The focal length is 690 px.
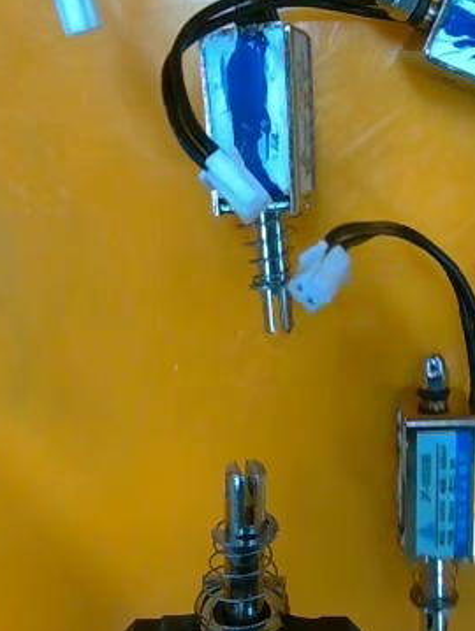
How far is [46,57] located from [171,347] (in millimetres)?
60

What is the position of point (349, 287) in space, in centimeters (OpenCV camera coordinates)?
(2.2, -0.5, 13.4)

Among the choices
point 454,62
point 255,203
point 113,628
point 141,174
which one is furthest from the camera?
point 113,628

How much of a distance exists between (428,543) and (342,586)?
0.029 metres

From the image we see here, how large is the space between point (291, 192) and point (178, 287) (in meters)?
0.034

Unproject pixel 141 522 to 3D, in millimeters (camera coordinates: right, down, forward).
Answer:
(-21, 45, 149)

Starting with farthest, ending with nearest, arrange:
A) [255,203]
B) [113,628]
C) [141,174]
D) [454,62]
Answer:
[113,628], [141,174], [454,62], [255,203]

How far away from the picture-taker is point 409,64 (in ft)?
0.400

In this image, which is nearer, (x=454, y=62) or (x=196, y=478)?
(x=454, y=62)

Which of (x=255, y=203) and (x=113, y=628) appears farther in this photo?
(x=113, y=628)

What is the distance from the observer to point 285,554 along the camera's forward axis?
5.85 inches

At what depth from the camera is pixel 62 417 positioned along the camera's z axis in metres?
0.145

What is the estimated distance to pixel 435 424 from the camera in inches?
4.86

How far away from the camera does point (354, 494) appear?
14.4cm

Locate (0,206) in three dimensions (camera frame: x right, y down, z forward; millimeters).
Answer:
(-46, -21, 135)

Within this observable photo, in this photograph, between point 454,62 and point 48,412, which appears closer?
point 454,62

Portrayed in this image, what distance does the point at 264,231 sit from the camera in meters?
0.121

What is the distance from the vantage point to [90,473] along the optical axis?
14.7 centimetres

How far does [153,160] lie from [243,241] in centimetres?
2.3

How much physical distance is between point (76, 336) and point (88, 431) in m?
0.021

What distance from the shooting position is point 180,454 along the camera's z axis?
14.5 cm

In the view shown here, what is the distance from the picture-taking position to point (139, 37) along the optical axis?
12.5 cm

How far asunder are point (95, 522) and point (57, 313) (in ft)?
0.154
